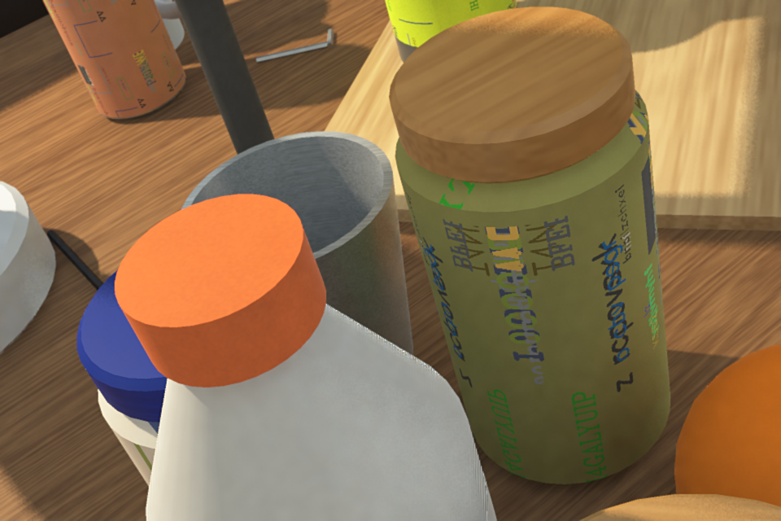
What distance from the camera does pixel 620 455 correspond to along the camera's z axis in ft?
0.98

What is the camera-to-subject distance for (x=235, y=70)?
39.4cm

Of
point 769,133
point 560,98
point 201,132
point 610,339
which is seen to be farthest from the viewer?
point 201,132

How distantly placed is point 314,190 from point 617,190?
0.14 meters

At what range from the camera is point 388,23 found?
1.817 feet

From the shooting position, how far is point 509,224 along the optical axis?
23.8 cm

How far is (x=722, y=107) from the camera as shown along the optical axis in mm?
425

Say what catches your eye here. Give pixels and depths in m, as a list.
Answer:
- jar (539,236): 0.239 m

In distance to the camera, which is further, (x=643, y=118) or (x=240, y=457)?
(x=643, y=118)

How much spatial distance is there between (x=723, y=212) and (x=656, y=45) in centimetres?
12.8

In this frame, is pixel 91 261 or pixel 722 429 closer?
pixel 722 429

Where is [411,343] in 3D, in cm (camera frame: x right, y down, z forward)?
(0.8, 3.0, 36.2)

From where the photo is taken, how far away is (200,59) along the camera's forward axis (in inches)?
15.40

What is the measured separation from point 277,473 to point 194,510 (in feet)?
0.06

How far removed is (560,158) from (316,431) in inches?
4.02

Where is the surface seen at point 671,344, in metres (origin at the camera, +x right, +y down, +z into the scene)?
(0.097, 0.029, 0.343)

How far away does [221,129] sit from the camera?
20.59 inches

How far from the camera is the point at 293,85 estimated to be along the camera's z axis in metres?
0.54
